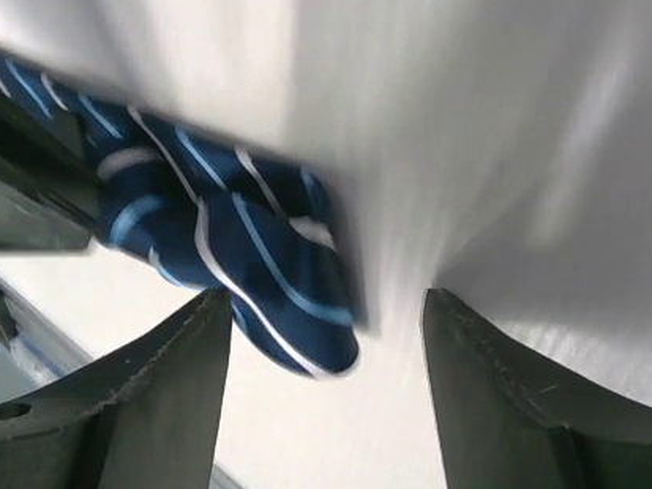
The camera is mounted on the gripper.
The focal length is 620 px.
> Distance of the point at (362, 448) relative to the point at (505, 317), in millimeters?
102 mm
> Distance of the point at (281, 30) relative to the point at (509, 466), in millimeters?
122 mm
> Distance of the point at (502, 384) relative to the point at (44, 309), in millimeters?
385 mm
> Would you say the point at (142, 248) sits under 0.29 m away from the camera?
yep
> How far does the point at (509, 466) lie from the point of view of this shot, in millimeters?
73 mm
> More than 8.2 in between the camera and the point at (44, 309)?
yep
